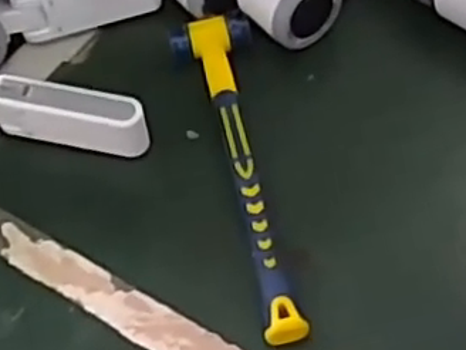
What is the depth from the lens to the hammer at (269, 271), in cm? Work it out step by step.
Opposite edges: (207, 17), (273, 347)
Actual size across the view ≈ 21.4 cm
Size in pixels = √((273 − 207)² + (347 − 17)²) = 337 px
Focal length ≈ 870 px
Distance from the camera = focal length × actual size ÷ size in pixels = 870 × 21.4 ÷ 337 = 55.2 cm
